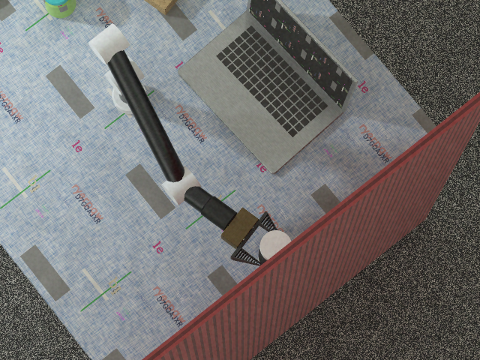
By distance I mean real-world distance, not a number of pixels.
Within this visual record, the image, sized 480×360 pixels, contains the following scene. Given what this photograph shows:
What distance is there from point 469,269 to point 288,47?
3.543 ft

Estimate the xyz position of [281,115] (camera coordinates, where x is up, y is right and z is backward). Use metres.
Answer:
(0.150, 0.096, -3.874)

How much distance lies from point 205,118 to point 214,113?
0.079ft

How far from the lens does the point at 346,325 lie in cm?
460.4

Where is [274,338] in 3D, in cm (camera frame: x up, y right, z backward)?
(-43.0, 9.2, -454.6)

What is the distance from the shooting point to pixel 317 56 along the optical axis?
12.327ft

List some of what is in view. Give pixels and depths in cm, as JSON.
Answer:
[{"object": "laptop", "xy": [271, 82], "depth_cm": 389.0}]

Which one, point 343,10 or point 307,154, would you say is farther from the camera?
point 343,10

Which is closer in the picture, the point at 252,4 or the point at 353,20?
the point at 252,4

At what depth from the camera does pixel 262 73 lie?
3.895 m

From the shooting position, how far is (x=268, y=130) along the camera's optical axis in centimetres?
386.6

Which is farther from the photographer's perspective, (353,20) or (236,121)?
(353,20)

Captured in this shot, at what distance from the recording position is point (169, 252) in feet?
12.521

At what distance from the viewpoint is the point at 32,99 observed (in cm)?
389.4

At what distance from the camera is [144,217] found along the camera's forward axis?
150.94 inches

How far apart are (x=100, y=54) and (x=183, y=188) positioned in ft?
1.157

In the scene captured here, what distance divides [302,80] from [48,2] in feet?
2.007

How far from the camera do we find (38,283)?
380.1 cm
